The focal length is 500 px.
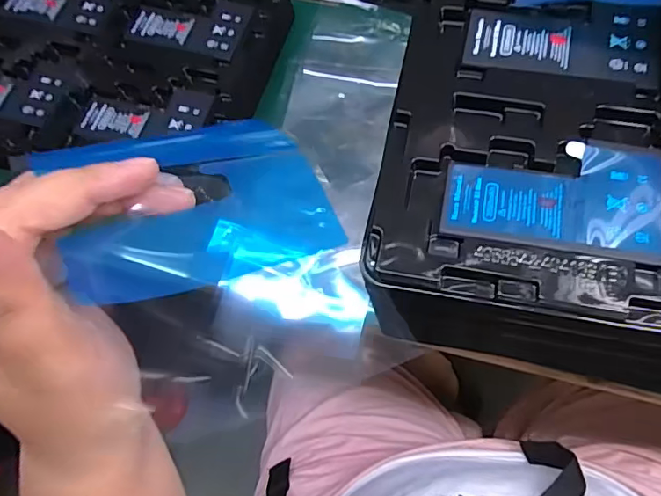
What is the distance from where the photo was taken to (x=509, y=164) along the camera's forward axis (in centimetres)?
24.0

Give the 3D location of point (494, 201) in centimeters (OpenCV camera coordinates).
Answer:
(7.9, -2.2, 23.0)

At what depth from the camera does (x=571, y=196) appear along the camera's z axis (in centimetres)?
22.5

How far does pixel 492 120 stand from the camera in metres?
0.251

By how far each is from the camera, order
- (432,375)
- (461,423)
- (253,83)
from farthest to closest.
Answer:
(432,375), (461,423), (253,83)

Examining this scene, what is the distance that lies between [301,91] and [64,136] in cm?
19.2

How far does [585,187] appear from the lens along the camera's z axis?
0.226 m

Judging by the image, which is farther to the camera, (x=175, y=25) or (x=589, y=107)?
(x=175, y=25)

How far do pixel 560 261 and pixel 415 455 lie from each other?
0.278m

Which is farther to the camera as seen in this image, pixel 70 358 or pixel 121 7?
pixel 121 7

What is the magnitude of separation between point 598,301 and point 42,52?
479mm

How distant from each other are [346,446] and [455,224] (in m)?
0.341

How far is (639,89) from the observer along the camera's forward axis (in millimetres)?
237

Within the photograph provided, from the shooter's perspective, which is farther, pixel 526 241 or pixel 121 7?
pixel 121 7

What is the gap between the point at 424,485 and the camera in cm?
36.9

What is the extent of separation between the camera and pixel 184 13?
45.3 cm

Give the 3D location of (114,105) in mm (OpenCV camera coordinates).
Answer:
(-172, -116, 427)

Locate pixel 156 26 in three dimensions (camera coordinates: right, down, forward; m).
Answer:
(-0.148, -0.193, 0.451)

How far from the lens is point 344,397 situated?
54.6cm

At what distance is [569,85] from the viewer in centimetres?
24.2

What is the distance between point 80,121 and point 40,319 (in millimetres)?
319

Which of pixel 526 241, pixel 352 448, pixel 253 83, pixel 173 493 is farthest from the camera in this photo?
pixel 352 448

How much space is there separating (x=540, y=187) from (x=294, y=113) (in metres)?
0.264
